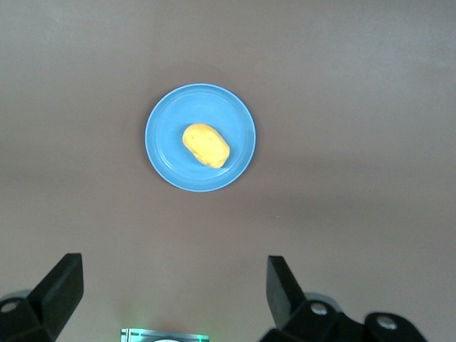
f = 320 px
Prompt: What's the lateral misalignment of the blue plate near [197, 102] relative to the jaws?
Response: 1.3 cm right to line up with the blue plate.

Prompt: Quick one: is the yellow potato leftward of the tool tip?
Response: Nope.

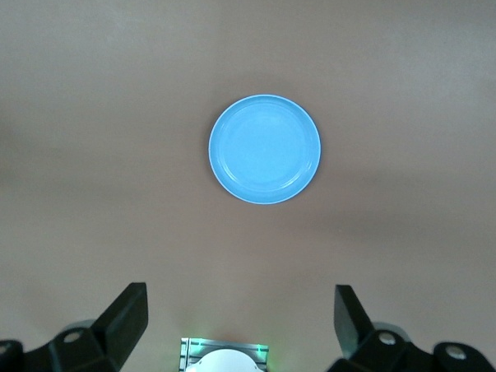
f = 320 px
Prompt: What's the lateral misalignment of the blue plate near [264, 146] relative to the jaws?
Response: 1.3 cm right to line up with the blue plate.

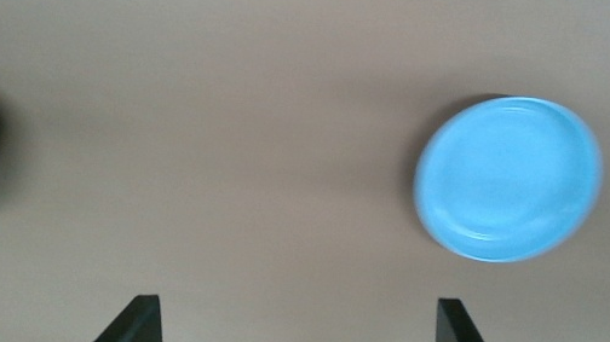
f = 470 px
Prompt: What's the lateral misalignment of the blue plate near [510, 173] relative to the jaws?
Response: 21.2 cm right to line up with the blue plate near [510, 173].

